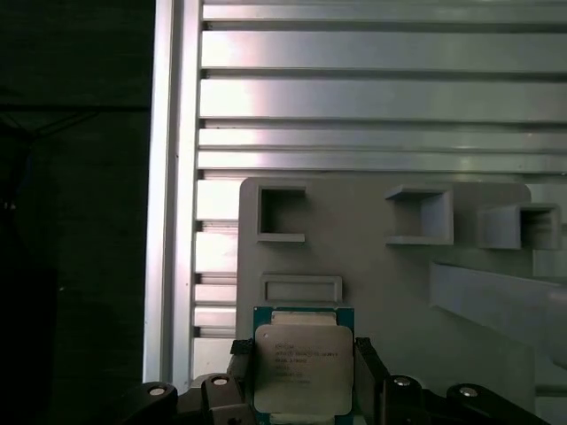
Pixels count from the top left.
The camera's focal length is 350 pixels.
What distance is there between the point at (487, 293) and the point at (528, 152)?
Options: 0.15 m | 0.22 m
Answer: 0.15 m
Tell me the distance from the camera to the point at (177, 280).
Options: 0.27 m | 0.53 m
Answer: 0.27 m
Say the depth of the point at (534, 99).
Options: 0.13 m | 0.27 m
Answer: 0.27 m
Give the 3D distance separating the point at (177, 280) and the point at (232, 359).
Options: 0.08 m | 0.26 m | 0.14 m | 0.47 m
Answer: 0.14 m
